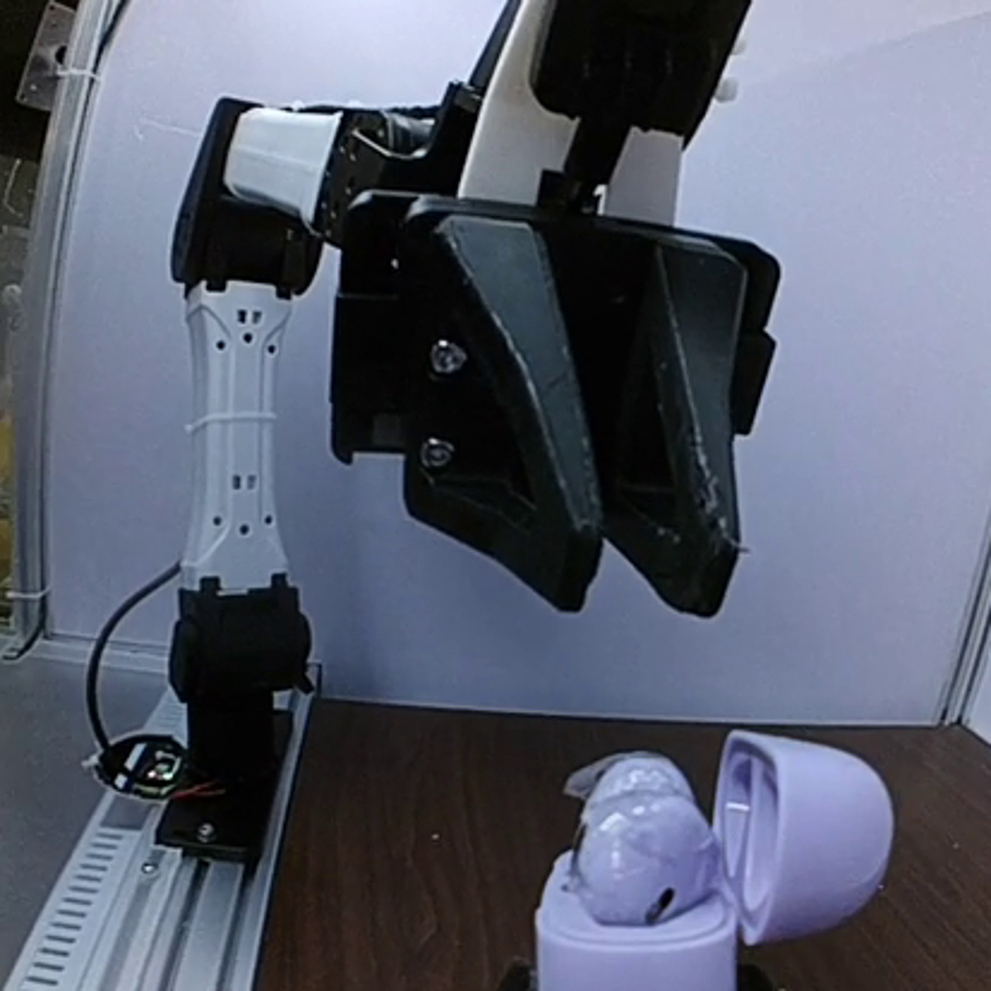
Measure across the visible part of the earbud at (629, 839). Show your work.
Real size ≈ 1.4 cm
Edge pixels: (577, 839), (713, 839)
Apparent size = 713 - 577 = 136 px
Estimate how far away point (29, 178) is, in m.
0.617
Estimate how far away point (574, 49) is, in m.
0.128
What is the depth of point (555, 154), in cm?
16.3
